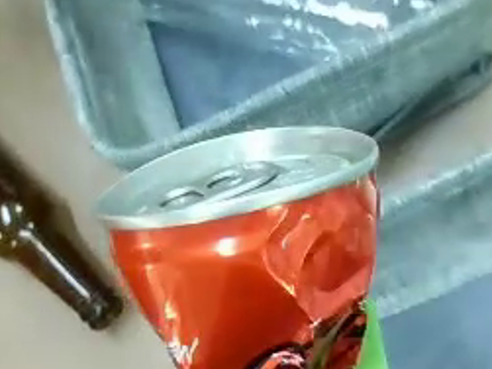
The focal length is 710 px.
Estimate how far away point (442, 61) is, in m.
0.325
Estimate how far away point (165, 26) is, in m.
0.469
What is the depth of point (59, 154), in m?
0.487
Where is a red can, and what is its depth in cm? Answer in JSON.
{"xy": [242, 234], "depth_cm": 10.6}
